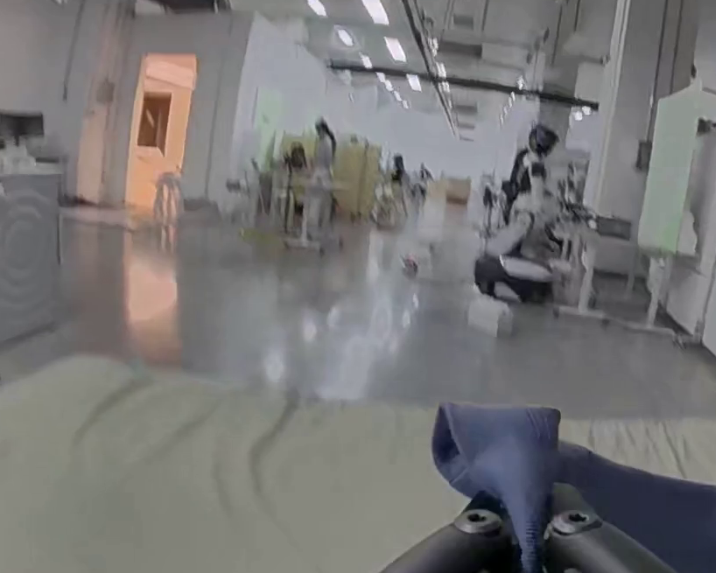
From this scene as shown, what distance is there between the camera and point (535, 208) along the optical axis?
4053mm

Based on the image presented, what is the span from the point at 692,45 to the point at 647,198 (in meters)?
2.60

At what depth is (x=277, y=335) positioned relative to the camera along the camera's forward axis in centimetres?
307.0

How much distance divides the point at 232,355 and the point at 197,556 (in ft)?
6.87

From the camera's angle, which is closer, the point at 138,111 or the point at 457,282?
the point at 457,282

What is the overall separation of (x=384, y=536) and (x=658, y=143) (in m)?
4.55

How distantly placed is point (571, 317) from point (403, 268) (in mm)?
1903

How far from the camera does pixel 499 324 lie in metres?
3.26

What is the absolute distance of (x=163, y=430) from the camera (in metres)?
0.99

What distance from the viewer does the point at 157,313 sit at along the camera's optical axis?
3.24m

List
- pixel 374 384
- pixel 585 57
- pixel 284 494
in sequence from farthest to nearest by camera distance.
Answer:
pixel 585 57
pixel 374 384
pixel 284 494

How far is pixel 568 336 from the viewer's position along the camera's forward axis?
10.951 ft

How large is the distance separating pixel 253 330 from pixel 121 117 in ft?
18.00

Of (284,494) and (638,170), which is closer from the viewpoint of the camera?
(284,494)

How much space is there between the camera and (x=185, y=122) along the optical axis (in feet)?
22.46

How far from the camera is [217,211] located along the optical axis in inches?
271.79

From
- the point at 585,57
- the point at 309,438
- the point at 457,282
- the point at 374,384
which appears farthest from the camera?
the point at 585,57

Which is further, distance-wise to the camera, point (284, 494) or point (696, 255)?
point (696, 255)

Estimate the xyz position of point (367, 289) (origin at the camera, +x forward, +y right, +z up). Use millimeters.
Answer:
(4354, 77, -23)

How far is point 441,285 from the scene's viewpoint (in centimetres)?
467.8

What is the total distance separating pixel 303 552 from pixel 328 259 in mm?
4662

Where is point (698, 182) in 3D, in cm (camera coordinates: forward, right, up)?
(339.8, 279.2, 89.5)

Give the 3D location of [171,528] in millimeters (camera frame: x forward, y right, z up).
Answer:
(712, -316, -366)
